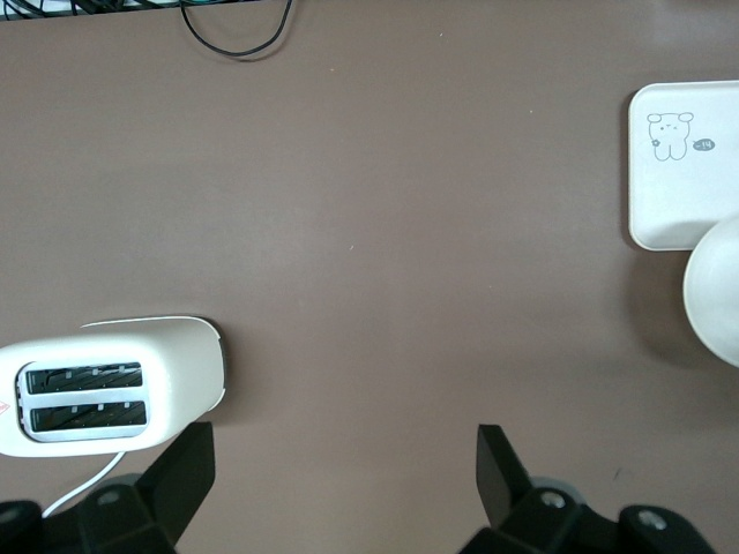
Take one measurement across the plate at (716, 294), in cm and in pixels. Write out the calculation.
True size ≈ 16.1 cm
Opposite edges: (710, 229), (710, 350)
Apparent size = 350 - 229 = 121 px
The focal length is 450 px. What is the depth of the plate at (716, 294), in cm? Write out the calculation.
Depth = focal length × true size / apparent size = 450 × 16.1 / 121 = 59.9 cm
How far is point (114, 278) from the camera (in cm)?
62.9
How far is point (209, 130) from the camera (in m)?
0.62
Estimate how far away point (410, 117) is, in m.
0.61
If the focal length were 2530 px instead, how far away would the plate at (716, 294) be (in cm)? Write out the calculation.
Depth = focal length × true size / apparent size = 2530 × 16.1 / 121 = 336.6 cm
